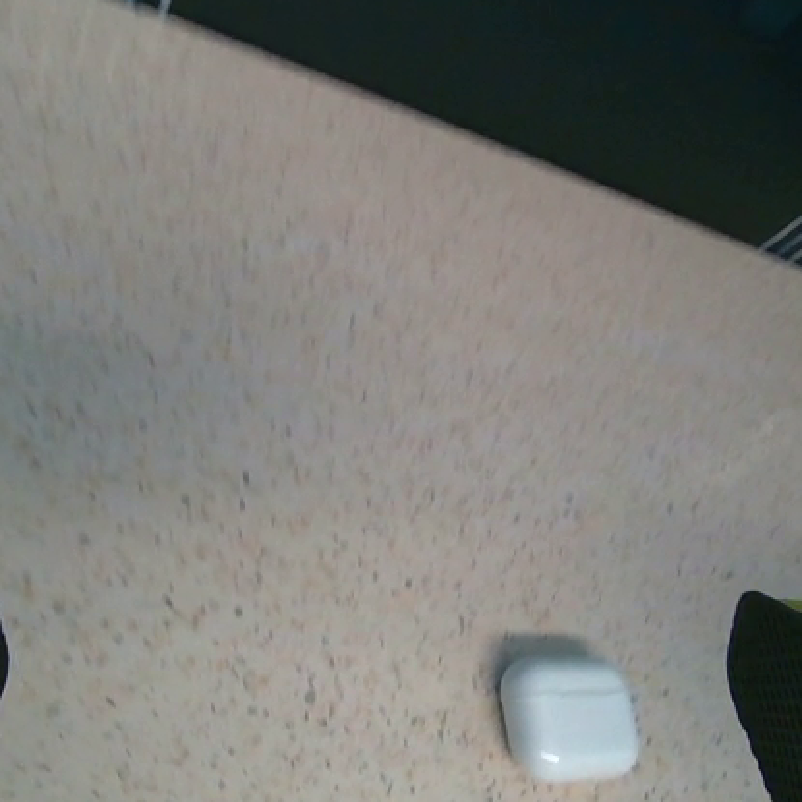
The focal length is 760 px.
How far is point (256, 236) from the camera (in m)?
0.366
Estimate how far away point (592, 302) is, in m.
0.470
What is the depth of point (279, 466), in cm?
30.7
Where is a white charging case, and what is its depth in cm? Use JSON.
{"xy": [569, 710], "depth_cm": 28.9}
